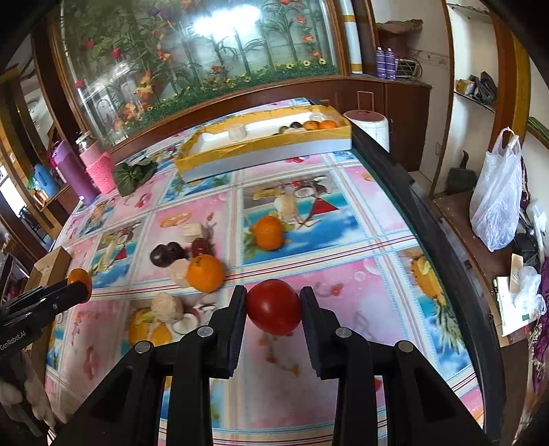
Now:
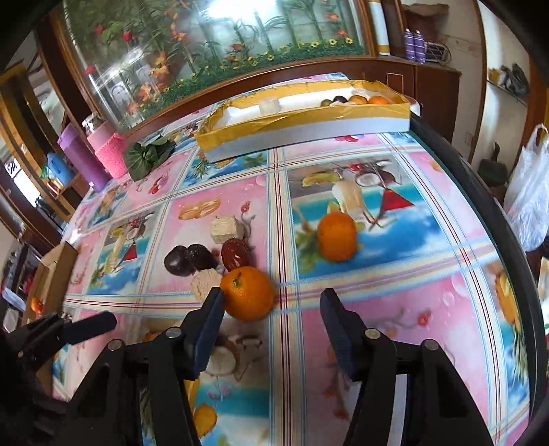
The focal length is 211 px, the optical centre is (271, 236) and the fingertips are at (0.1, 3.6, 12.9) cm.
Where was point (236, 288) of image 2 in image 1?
[197, 267]
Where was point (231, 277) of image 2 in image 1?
[194, 261]
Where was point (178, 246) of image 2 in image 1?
[159, 245]
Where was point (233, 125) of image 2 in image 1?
[203, 152]
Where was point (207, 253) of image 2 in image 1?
[181, 250]
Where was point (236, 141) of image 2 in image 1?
[206, 165]
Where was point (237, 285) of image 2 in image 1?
[197, 265]
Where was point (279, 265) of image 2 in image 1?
[230, 255]
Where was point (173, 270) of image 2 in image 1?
[156, 262]
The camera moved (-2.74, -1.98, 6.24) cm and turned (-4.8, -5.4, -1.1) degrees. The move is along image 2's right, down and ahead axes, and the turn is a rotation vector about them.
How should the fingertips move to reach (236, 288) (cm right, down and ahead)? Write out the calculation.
Match in image 1: (197, 267)
Lens distortion: small
Corrected for the turn = (197, 267) rotated by (4.8, 5.4, 1.1) degrees = (219, 247)
Parallax in y = 247 − 288 = -41 px
Pixels from centre = 247 − 236 = 11 px
Depth = (focal length × move down − pixels from centre × move ahead) / parallax = (211 × (-1.98) − 11 × 6.24) / (-41) = (-417.78 − 68.64) / (-41) = -486.42 / (-41) = 11.9 cm
Right of the camera = (x − centre x) × depth / focal length = (236 − 271) × 11.9 / 211 = -2.0 cm
Down from the camera = (y − centre y) × depth / focal length = (288 − 236) × 11.9 / 211 = 2.9 cm
Offset = (right, down, depth) − fingertips = (-2.0, 2.9, 11.9) − (0.1, 3.6, 12.9) = (-2.1, -0.7, -1.0) cm
Is that point where the fingertips would close? maybe
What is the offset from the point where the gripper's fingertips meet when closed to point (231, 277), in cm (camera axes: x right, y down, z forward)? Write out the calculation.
Match in image 1: (194, 261)
Lens distortion: small
Corrected for the turn = (194, 261) rotated by (4.8, 5.4, 1.1) degrees = (216, 241)
Parallax in y = 241 − 277 = -36 px
Pixels from centre = 241 − 236 = 5 px
Depth = (focal length × move down − pixels from centre × move ahead) / parallax = (211 × (-1.98) − 5 × 6.24) / (-36) = (-417.78 − 31.2) / (-36) = -448.98 / (-36) = 12.5 cm
Right of the camera = (x − centre x) × depth / focal length = (231 − 271) × 12.5 / 211 = -2.4 cm
Down from the camera = (y − centre y) × depth / focal length = (277 − 236) × 12.5 / 211 = 2.4 cm
Offset = (right, down, depth) − fingertips = (-2.4, 2.4, 12.5) − (0.1, 3.6, 12.9) = (-2.5, -1.2, -0.4) cm
Is that point where the fingertips would close? maybe
